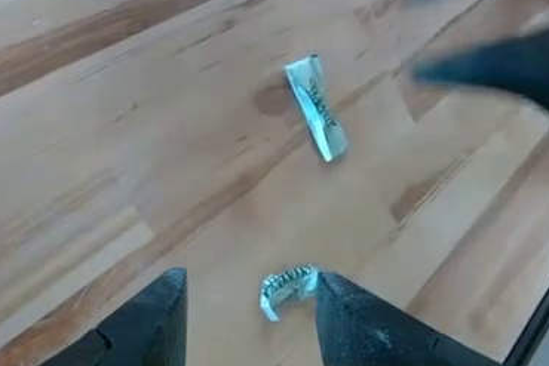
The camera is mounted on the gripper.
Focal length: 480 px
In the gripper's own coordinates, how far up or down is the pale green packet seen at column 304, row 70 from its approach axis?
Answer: up by 38 millimetres
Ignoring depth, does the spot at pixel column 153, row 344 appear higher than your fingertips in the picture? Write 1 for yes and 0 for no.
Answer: 0
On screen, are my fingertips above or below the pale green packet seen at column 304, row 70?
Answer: below
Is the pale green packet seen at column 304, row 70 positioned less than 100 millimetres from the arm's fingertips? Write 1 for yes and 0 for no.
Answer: 0
